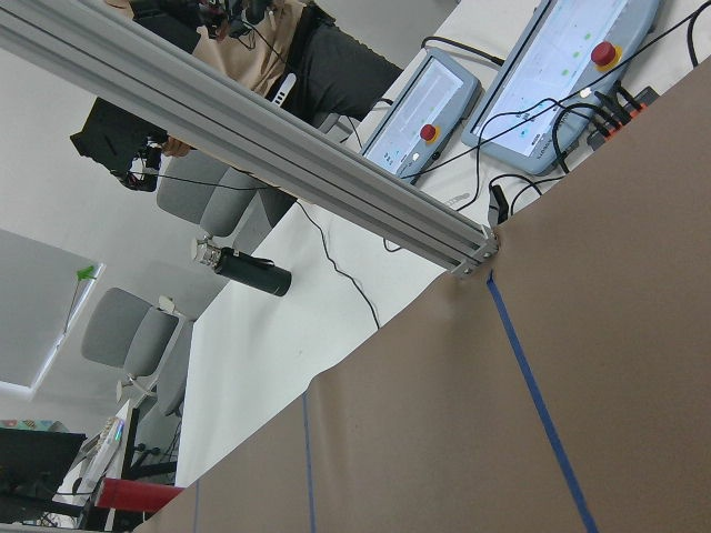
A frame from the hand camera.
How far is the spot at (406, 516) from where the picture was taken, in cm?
~58.9 cm
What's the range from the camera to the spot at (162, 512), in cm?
~115.5 cm
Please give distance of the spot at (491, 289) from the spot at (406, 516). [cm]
~28.0 cm
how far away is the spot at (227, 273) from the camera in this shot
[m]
~1.209 m
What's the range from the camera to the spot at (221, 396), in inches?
~54.1 in
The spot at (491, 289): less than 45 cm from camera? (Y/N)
N
